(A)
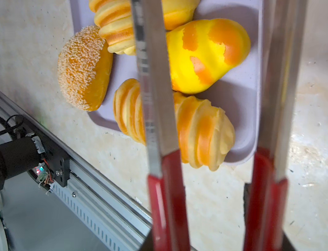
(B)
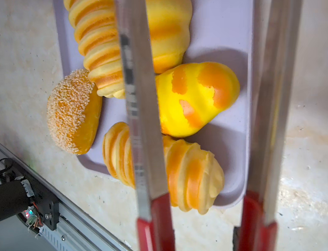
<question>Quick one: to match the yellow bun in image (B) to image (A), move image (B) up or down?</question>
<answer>up</answer>
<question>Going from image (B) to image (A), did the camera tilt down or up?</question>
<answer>down</answer>
